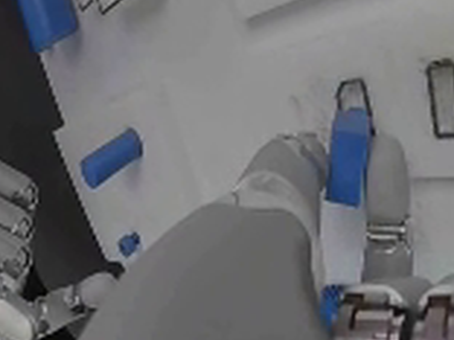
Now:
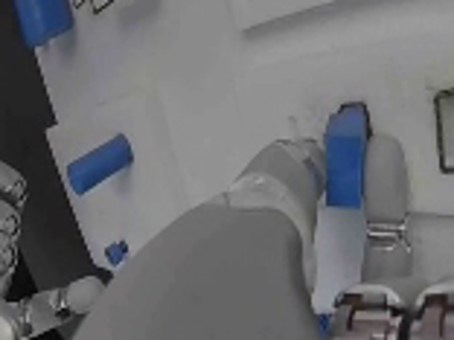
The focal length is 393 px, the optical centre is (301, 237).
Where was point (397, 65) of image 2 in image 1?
[390, 42]
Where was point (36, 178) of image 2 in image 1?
[46, 182]
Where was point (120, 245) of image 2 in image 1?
[132, 236]
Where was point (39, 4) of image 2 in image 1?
[45, 9]
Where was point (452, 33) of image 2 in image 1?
[440, 9]
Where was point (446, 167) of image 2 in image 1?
[440, 133]
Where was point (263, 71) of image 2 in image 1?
[266, 56]
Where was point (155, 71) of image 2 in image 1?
[162, 65]
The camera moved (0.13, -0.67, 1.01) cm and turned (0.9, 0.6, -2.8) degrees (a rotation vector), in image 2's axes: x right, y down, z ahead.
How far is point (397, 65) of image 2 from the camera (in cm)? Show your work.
Match in image 1: (390, 42)
Lens distortion: too large to triangulate
Estimated depth ≈ 12.3 cm
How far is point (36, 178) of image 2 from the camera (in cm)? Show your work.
Match in image 1: (46, 182)
Lens distortion: too large to triangulate
Estimated depth ≈ 37.5 cm
